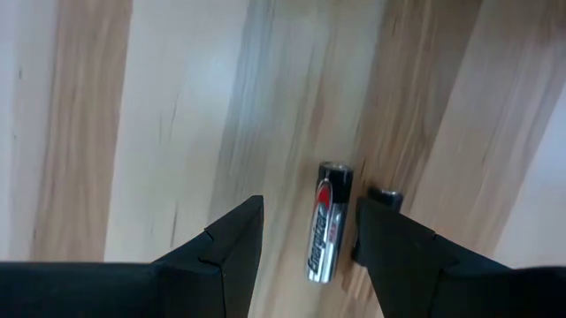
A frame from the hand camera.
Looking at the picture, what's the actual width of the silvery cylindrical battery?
1.3 cm
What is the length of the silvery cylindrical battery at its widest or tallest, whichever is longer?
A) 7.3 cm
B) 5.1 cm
B
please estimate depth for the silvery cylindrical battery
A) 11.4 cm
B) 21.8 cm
A
